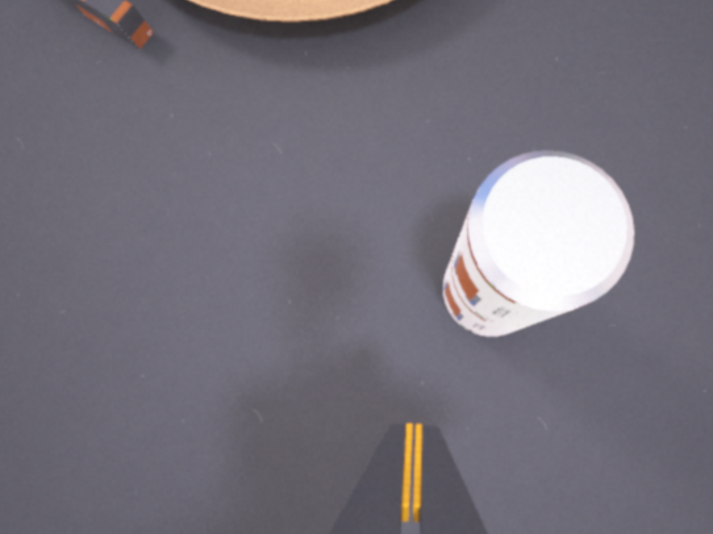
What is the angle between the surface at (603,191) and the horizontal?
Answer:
1 degree
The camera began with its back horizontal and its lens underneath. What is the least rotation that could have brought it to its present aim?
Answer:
13 degrees
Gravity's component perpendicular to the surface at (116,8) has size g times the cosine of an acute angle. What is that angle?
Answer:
1 degree
